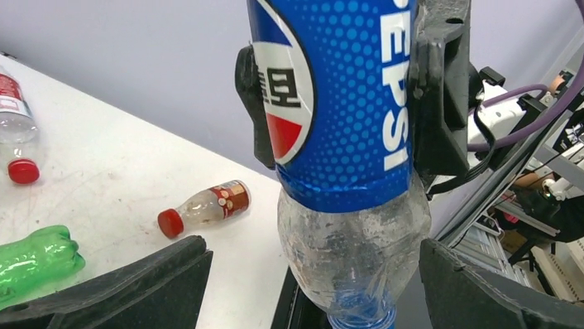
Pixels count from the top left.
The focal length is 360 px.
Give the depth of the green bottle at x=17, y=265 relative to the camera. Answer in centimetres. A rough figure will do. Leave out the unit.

36

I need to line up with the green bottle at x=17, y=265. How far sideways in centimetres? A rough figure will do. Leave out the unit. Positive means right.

-31

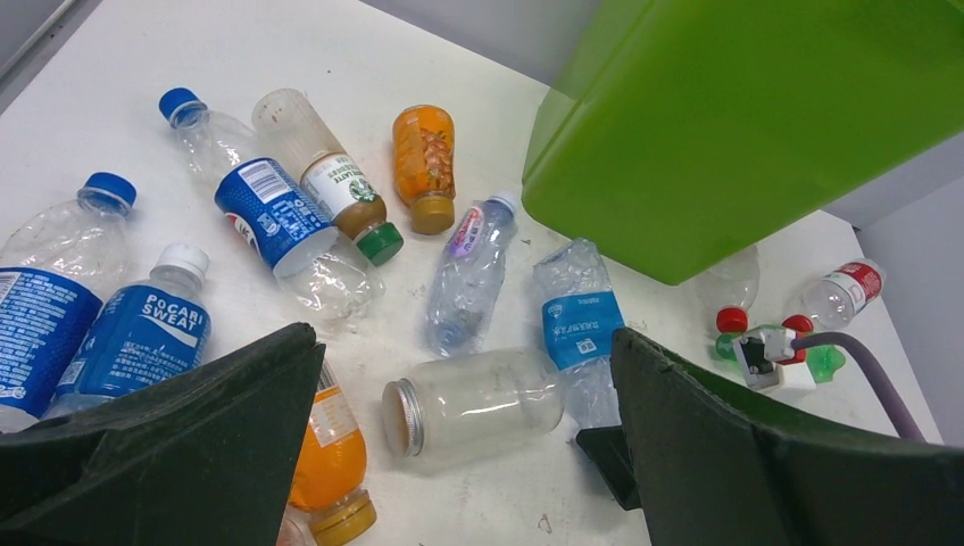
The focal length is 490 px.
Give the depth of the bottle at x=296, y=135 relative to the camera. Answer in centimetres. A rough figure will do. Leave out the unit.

41

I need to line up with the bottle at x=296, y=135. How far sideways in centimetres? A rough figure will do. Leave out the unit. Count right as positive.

-15

